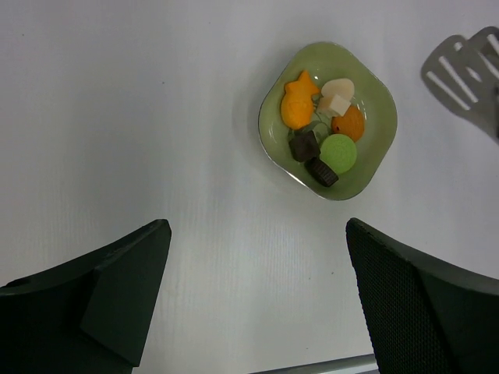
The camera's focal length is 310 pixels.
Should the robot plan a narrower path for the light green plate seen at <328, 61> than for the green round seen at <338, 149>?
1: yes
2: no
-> 2
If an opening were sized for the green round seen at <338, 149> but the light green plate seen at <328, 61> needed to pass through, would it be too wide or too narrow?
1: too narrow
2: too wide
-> 1
